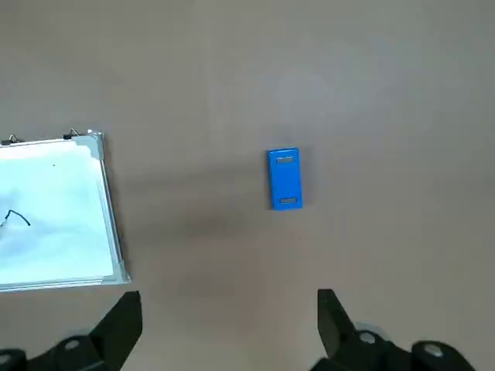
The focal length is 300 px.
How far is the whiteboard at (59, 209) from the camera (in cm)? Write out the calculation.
True span ≈ 29.5 cm
Edge pixels: (55, 140), (64, 285)
Span in the image = √((64 - 55)² + (285 - 140)²) = 145 px
Depth = focal length · true span / span in the image = 300 · 29.5 / 145 = 61.0 cm
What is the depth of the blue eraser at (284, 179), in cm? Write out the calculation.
True span ≈ 10.7 cm
Edge pixels: (282, 148), (287, 209)
Span in the image = √((287 - 282)² + (209 - 148)²) = 61 px
Depth = focal length · true span / span in the image = 300 · 10.7 / 61 = 52.6 cm
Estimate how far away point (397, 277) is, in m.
0.578
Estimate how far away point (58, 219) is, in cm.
58.1
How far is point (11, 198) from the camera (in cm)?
57.5
